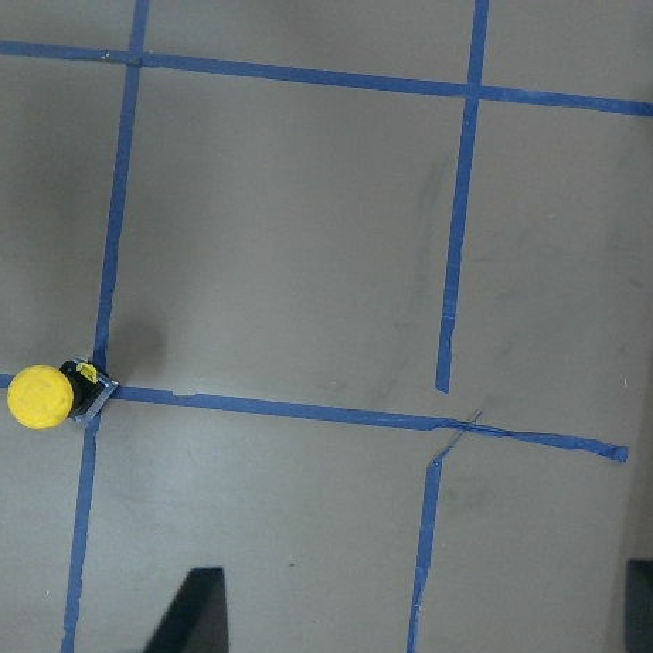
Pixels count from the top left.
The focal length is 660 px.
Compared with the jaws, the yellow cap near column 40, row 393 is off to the left.
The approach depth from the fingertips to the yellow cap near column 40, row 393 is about 23.7 cm.
